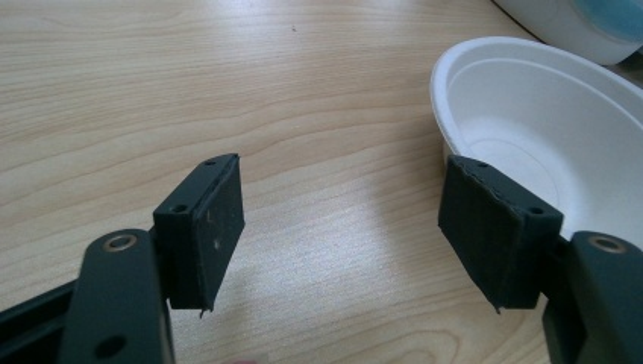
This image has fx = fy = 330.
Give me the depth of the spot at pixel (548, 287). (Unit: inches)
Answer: 2.8 in
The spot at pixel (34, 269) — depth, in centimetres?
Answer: 12.7 cm
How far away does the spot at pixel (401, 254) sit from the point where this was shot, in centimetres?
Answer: 15.5 cm
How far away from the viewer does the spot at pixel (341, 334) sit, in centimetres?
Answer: 13.2 cm
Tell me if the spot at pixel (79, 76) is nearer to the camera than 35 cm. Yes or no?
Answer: Yes
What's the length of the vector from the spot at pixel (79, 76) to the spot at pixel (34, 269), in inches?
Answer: 4.3 in
